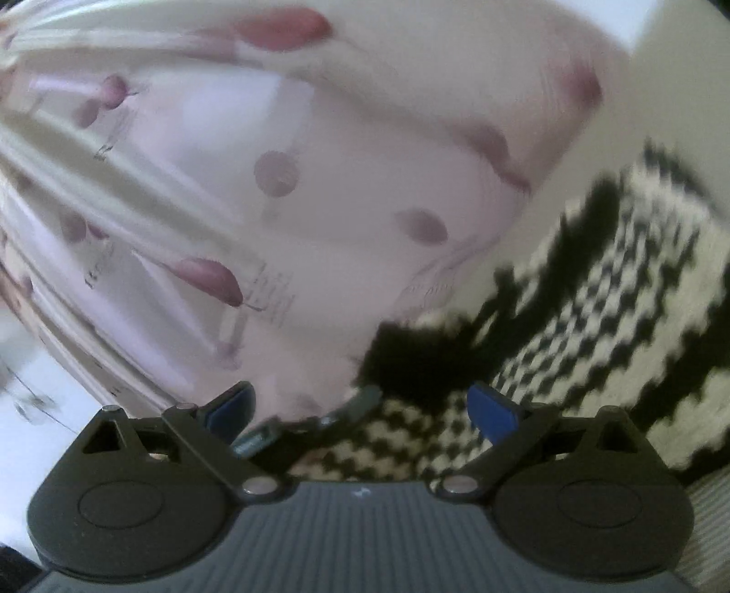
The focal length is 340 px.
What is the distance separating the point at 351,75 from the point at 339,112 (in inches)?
3.21

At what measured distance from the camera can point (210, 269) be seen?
534mm

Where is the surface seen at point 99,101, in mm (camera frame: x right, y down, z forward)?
(-589, -460, 500)

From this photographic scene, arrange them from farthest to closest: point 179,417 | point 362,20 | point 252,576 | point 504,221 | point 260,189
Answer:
point 260,189 > point 504,221 > point 362,20 > point 179,417 > point 252,576

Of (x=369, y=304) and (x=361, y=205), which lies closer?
(x=361, y=205)

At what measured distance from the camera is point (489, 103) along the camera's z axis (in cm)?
32.6

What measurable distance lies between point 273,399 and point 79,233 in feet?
2.33

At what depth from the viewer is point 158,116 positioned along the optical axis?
1.479ft

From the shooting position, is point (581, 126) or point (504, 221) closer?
point (581, 126)

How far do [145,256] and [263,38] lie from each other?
0.44 meters

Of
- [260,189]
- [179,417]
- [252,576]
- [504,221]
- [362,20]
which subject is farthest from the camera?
[260,189]

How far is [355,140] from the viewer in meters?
0.42

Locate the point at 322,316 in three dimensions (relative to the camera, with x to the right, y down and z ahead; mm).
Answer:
(-60, 22, 569)

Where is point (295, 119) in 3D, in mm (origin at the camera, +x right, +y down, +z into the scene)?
(-89, -259, 425)

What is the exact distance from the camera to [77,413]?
1.13m

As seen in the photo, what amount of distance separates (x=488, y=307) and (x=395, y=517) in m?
0.33

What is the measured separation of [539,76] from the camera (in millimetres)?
299

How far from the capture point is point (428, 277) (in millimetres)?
514

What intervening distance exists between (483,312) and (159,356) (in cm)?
80.0

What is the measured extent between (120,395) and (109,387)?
67mm

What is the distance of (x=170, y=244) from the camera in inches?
21.19

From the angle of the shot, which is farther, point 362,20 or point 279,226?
point 279,226

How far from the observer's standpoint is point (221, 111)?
436 mm
